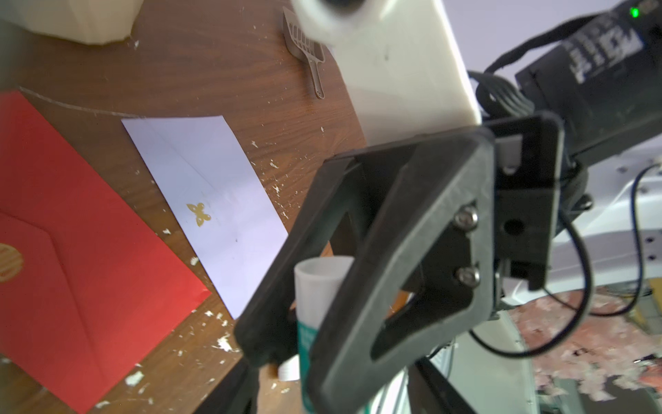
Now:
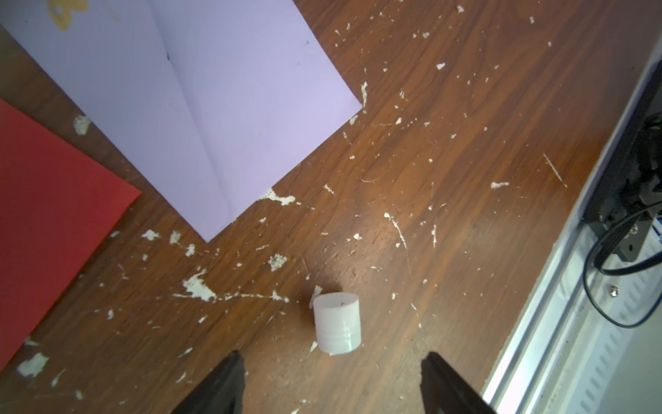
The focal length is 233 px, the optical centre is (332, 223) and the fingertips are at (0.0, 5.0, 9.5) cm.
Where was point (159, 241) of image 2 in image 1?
[212, 317]
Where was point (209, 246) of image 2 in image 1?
[233, 321]
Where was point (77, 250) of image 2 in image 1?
[177, 316]
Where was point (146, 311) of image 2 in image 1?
[196, 353]
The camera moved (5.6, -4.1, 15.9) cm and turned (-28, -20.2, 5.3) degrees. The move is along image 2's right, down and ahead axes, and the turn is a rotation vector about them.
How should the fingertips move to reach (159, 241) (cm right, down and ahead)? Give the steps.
Match in image 1: (212, 317)
Lens distortion: small
Without the rotation = (212, 317) rotated by (28, 20.2, -5.3) degrees = (312, 200)
Parallax in x = 312 - 159 = 153 px
Pixels from centre = 312 - 332 = -20 px
Depth = (focal length * move right - pixels from centre * move ahead) / parallax = (233 * 5.6 - (-20) * 15.9) / 153 = (1304.8 - (-318)) / 153 = 1622.8 / 153 = 10.6 cm
Right of the camera = (x - centre x) * depth / focal length = (159 - 332) * 10.6 / 233 = -7.9 cm
Down from the camera = (y - centre y) * depth / focal length = (241 - 223) * 10.6 / 233 = 0.8 cm
Offset = (right, down, depth) - fingertips = (-7.9, 0.8, 10.6) - (0.0, 5.0, 9.5) = (-7.9, -4.2, 1.1) cm
Would the fingertips close on that exact spot? no
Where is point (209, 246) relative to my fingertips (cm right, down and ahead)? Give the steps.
Match in image 1: (233, 321)
Lens distortion: small
Without the rotation = (233, 321) rotated by (28, 20.2, -5.3) degrees = (329, 202)
Parallax in x = 329 - 209 = 120 px
Pixels from centre = 329 - 332 = -3 px
Depth = (focal length * move right - pixels from centre * move ahead) / parallax = (233 * 5.6 - (-3) * 15.9) / 120 = (1304.8 - (-47.7)) / 120 = 1352.5 / 120 = 11.3 cm
Right of the camera = (x - centre x) * depth / focal length = (209 - 332) * 11.3 / 233 = -6.0 cm
Down from the camera = (y - centre y) * depth / focal length = (246 - 223) * 11.3 / 233 = 1.1 cm
Offset = (right, down, depth) - fingertips = (-6.0, 1.1, 11.3) - (0.0, 5.0, 9.5) = (-6.0, -3.9, 1.8) cm
Would the fingertips close on that exact spot? no
